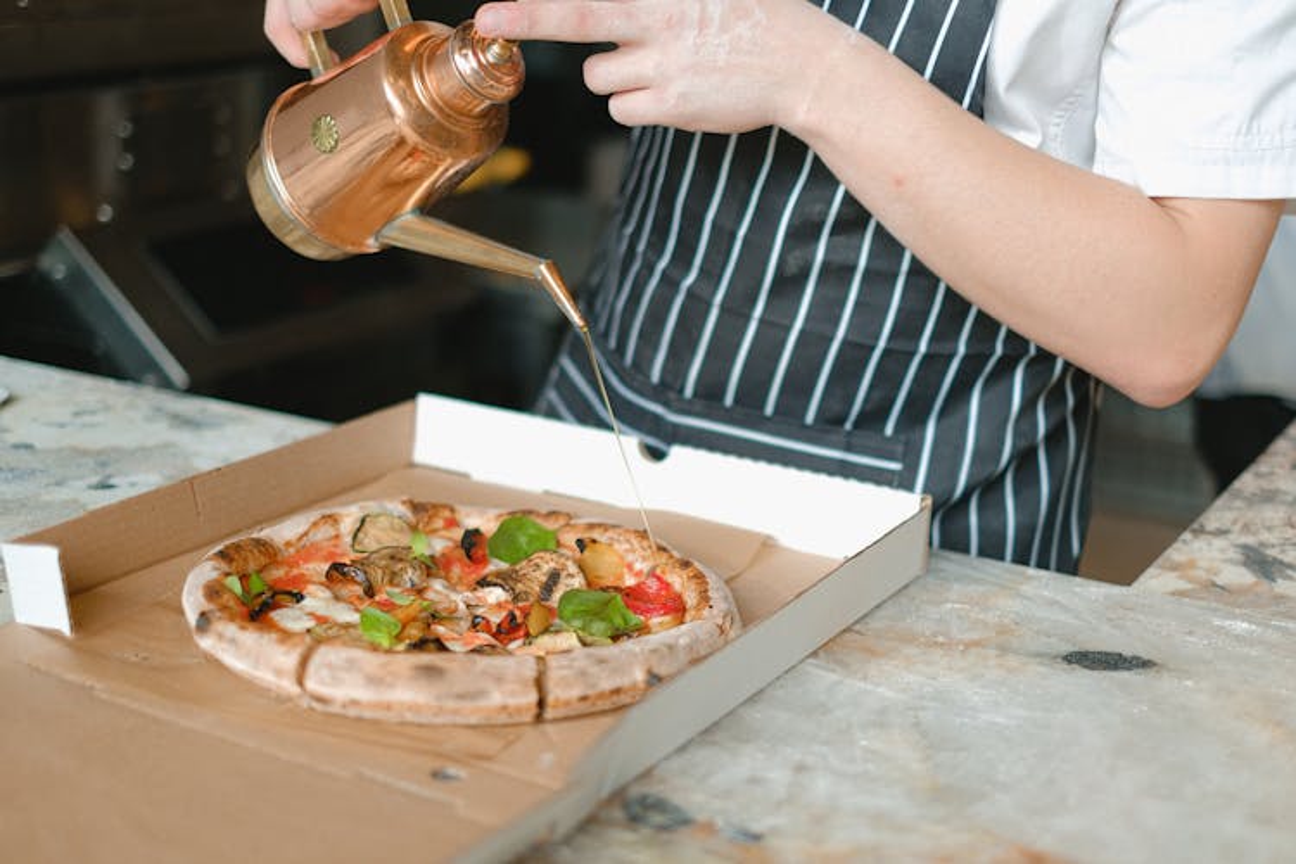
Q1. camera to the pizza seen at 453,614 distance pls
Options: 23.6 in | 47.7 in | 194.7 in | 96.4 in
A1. 47.7 in

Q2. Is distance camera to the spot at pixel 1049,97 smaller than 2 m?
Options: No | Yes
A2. Yes

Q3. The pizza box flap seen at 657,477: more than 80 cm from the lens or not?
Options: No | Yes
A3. Yes

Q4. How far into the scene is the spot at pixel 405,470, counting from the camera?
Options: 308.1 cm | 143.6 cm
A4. 143.6 cm

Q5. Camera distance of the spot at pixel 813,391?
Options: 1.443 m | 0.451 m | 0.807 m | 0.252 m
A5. 1.443 m

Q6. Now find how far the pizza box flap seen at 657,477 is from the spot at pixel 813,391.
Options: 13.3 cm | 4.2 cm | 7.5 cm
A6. 13.3 cm

